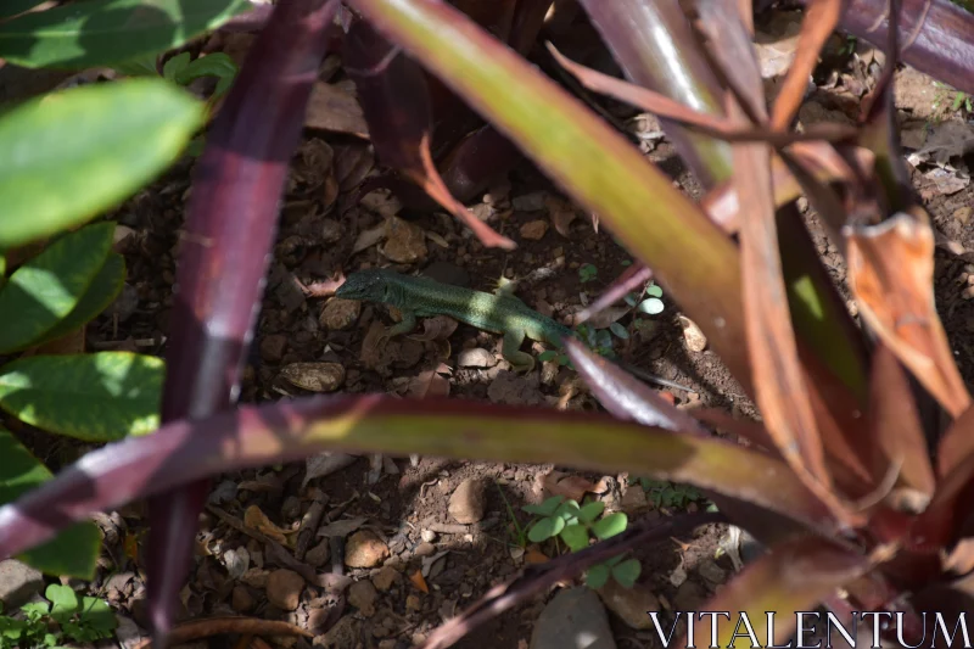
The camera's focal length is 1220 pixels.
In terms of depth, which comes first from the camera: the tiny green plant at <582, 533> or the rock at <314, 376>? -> the tiny green plant
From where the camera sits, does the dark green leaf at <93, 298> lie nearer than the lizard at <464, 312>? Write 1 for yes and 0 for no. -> 1
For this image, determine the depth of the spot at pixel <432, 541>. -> 51.5 cm
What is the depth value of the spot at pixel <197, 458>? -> 31.8 cm
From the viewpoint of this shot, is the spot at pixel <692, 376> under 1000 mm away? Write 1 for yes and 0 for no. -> 1
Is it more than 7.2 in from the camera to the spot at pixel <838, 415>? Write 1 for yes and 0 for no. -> 1
